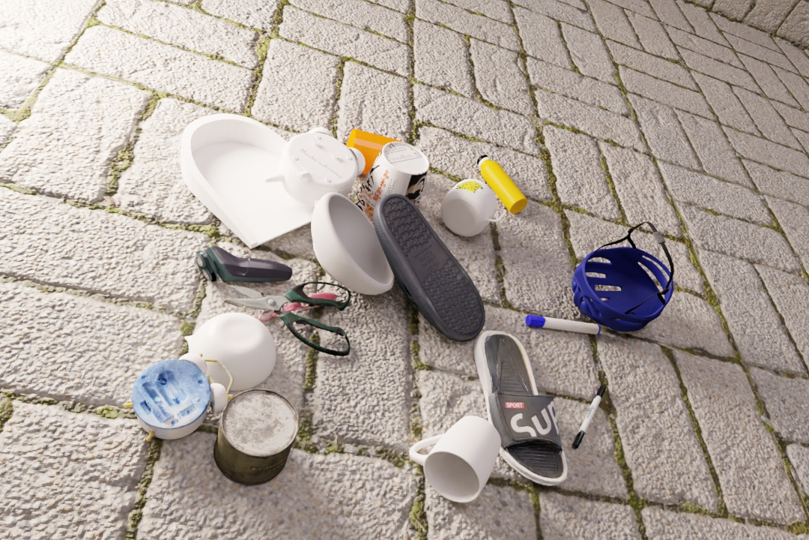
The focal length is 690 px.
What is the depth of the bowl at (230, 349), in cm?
91.5
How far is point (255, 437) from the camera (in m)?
0.784
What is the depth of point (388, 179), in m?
1.154
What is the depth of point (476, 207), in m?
1.230
